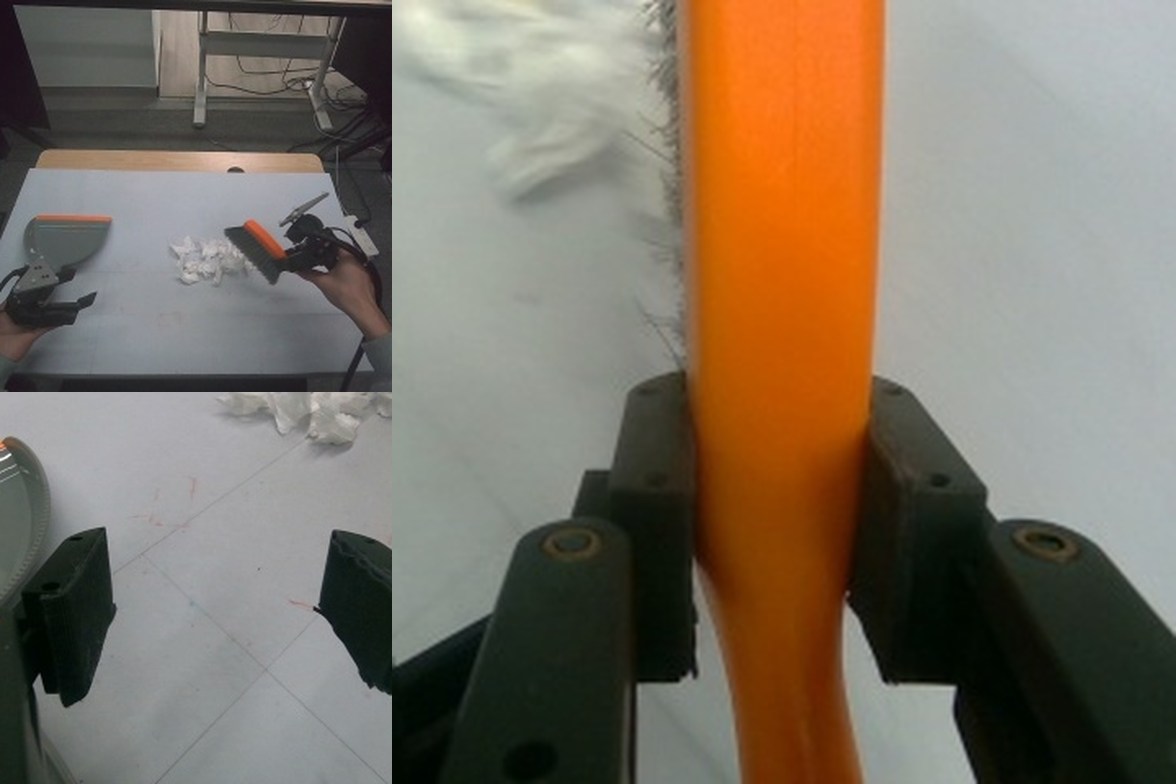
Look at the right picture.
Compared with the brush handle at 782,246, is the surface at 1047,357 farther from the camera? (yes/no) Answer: Yes
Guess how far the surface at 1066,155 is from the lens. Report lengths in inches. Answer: Approximately 8.6 inches
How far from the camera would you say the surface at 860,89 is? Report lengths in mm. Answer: Approximately 81 millimetres
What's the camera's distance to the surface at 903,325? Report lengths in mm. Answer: Approximately 210 millimetres
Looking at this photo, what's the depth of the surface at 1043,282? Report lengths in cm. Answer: Approximately 21.3 centimetres
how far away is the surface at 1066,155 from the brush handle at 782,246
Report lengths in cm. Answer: Approximately 16.8 centimetres
